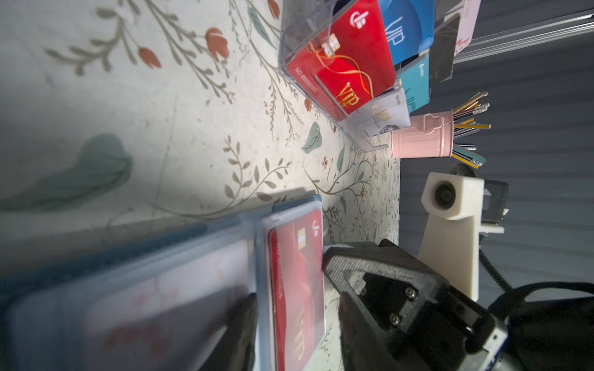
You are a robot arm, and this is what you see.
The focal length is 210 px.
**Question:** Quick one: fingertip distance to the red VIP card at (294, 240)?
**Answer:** 3.3 cm

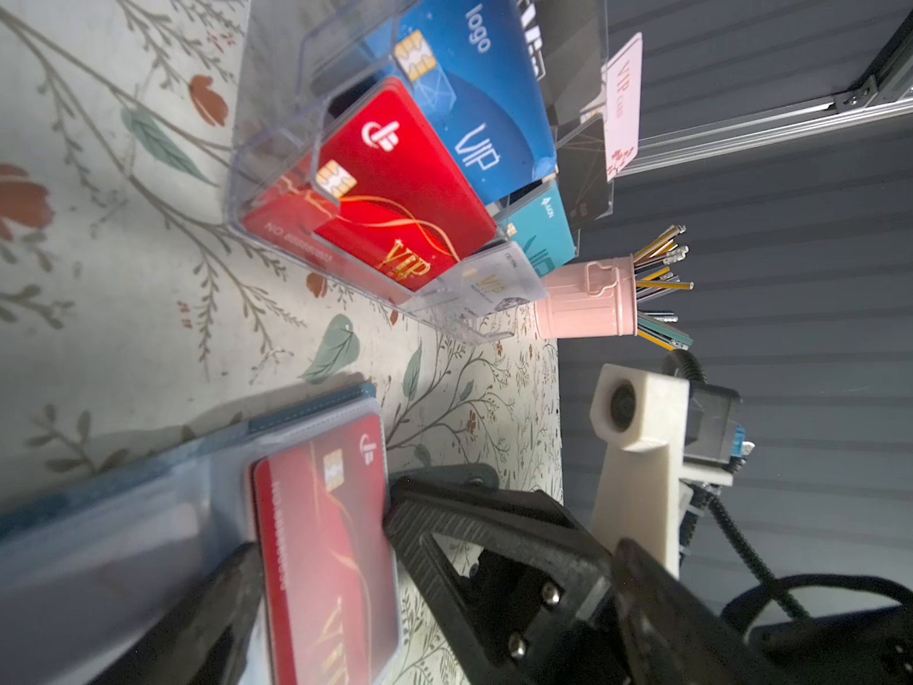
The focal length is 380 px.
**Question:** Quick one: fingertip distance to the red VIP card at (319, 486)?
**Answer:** 4.3 cm

